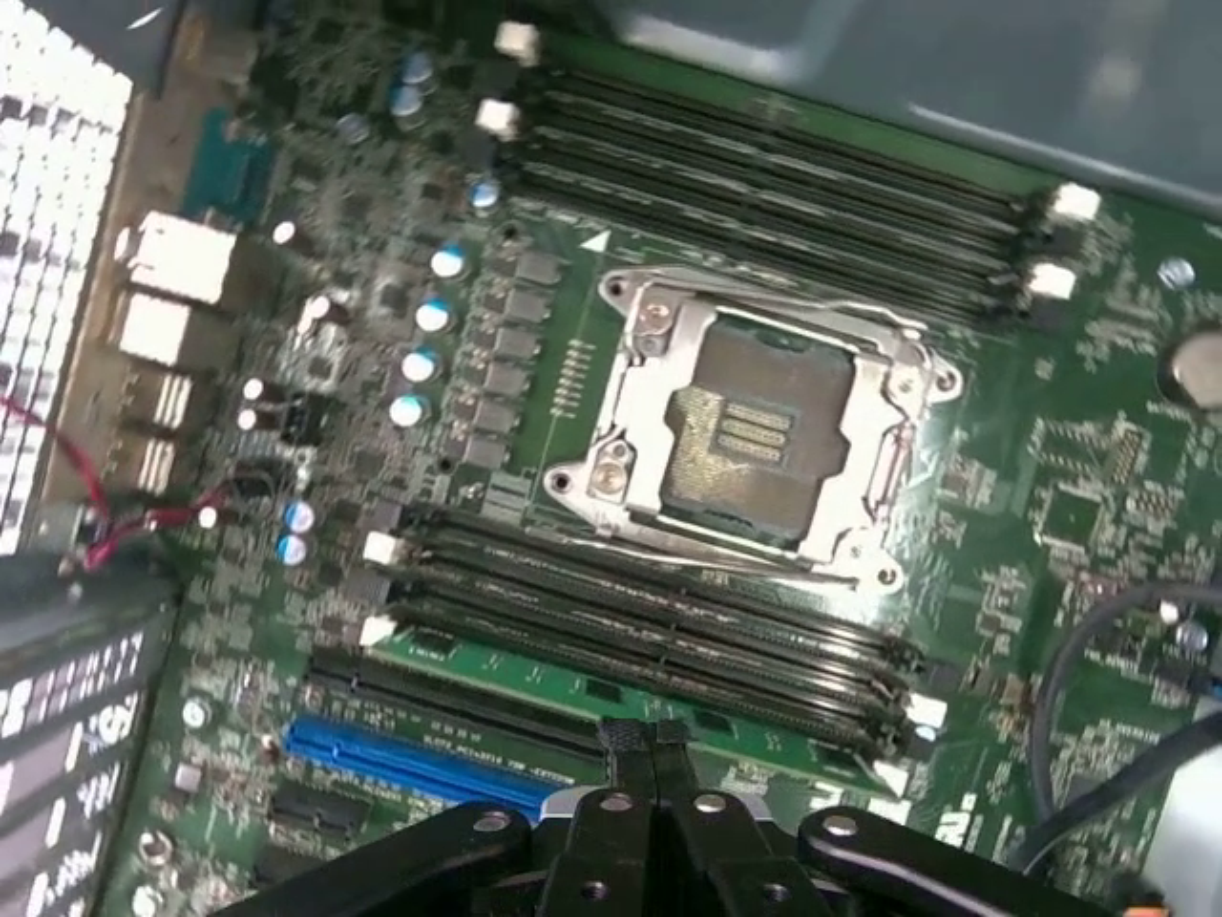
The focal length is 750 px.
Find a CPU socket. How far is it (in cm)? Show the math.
Position in the image: (760, 411)
Endpoints: (607, 384), (906, 470)
Span in pixels = sqrt((906 - 607)^2 + (470 - 384)^2) = 311 px
Actual span ≈ 8.5 cm
Distance from the camera = focal length * actual span / span in pixels = 750 * 8.5 / 311 = 20.5 cm
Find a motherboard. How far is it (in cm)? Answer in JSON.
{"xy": [663, 390], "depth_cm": 20.1}
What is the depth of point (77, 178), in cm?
16.2
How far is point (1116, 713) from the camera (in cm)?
21.1
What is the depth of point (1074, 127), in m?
0.187
